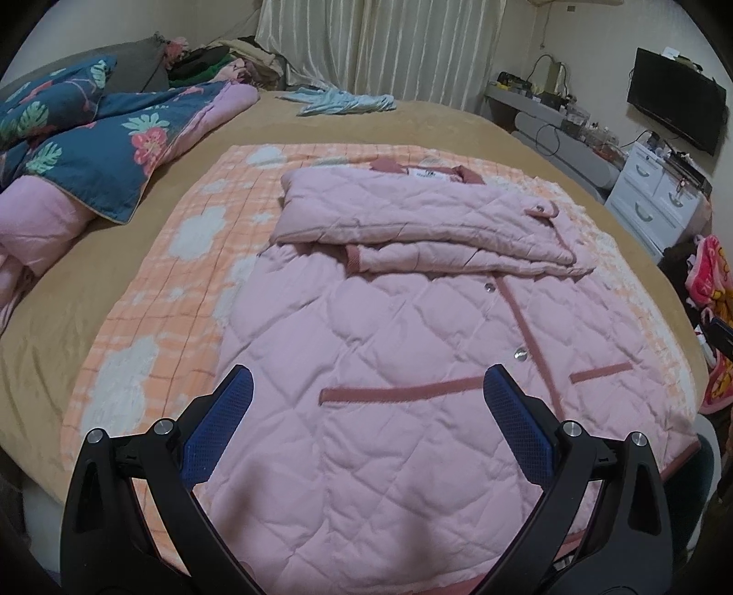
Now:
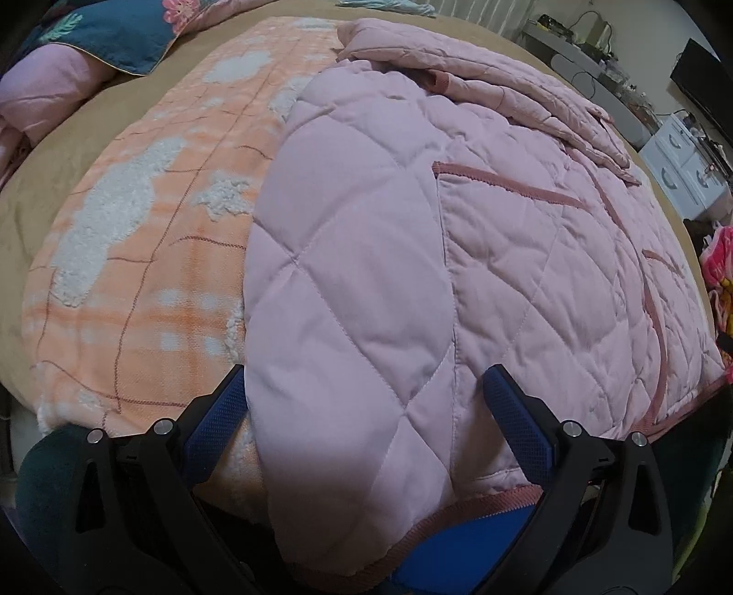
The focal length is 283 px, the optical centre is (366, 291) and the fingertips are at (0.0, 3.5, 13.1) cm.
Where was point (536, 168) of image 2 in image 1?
[432, 351]
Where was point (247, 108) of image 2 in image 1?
[201, 307]
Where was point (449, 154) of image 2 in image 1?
[337, 374]
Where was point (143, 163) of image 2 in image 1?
[132, 361]
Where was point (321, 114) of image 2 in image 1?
[241, 350]
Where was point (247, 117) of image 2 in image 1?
[201, 320]
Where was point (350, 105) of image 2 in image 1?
[261, 337]
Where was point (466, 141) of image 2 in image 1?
[361, 346]
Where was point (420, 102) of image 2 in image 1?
[329, 301]
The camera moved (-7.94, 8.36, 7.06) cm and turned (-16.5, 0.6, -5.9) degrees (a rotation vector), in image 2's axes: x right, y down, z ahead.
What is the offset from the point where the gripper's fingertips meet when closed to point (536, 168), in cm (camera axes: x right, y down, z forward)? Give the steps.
Match in image 1: (432, 351)
Lens distortion: too large to triangulate
Estimated depth ≈ 17.5 cm
Right of the camera ≈ 13.2 cm
Down from the camera ≈ -9.5 cm
From the fingertips = (right, down, depth) - fingertips = (13.2, -9.5, 17.5) - (0.0, 3.5, 13.1) = (13.2, -13.0, 4.4) cm
Between the fingers? no
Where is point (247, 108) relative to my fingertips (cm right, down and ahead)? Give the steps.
Match in image 1: (201, 307)
Lens distortion: too large to triangulate
Estimated depth ≈ 19.3 cm
Right of the camera ≈ -10.4 cm
Down from the camera ≈ -16.0 cm
From the fingertips = (right, down, depth) - fingertips = (-10.4, -16.0, 19.3) - (0.0, 3.5, 13.1) = (-10.4, -19.5, 6.2) cm
Between the fingers? no
